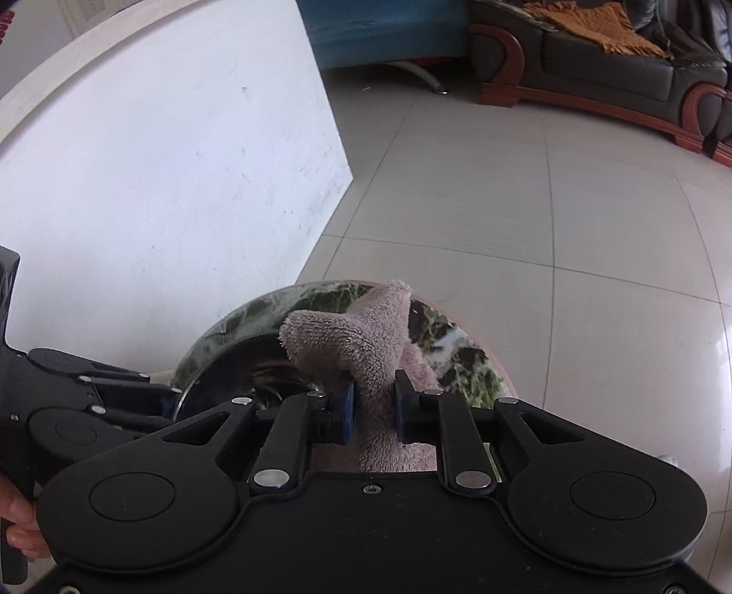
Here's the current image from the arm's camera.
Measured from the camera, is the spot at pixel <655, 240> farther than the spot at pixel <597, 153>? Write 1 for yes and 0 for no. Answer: 0
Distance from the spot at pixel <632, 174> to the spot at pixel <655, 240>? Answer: 35 centimetres
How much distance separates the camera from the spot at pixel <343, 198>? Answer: 115 centimetres
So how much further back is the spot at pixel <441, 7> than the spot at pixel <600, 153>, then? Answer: 19 centimetres
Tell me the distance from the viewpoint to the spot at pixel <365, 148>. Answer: 130 centimetres
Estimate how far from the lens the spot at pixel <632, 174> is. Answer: 98 centimetres
